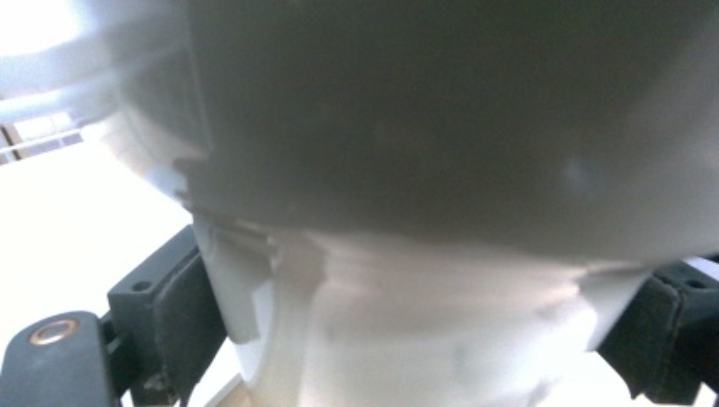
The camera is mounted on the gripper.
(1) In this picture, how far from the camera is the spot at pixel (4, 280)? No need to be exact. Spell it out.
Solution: eleven inches
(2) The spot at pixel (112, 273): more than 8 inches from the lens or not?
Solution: yes
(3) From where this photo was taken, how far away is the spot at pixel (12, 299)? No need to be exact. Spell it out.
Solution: eleven inches
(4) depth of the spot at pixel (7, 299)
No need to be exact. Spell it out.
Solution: eleven inches
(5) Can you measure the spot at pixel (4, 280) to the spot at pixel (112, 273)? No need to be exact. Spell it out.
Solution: three inches
